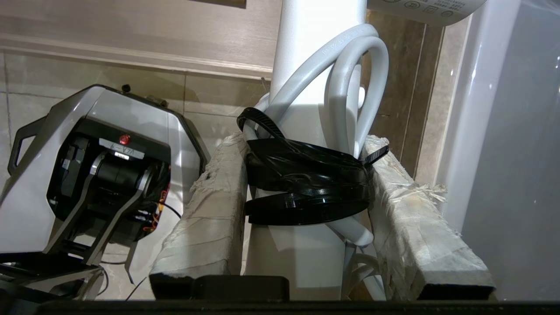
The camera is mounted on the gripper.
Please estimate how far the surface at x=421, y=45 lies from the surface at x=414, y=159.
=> 0.226 metres
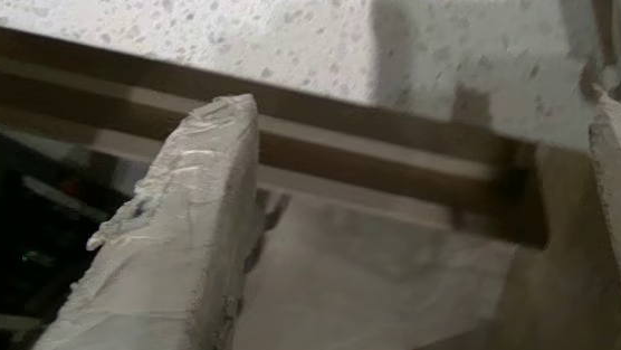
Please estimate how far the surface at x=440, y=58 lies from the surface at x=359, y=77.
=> 0.029 metres
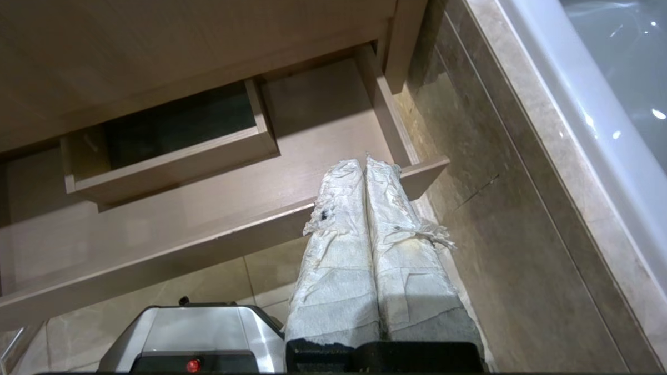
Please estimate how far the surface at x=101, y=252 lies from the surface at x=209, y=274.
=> 0.298 metres
